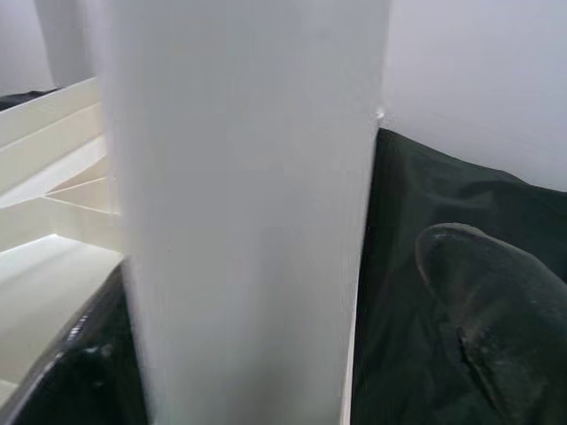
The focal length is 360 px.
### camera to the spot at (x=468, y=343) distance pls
0.070 meters.

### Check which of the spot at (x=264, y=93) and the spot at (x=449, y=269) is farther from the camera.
The spot at (x=449, y=269).

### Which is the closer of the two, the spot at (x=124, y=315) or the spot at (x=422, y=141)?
The spot at (x=124, y=315).

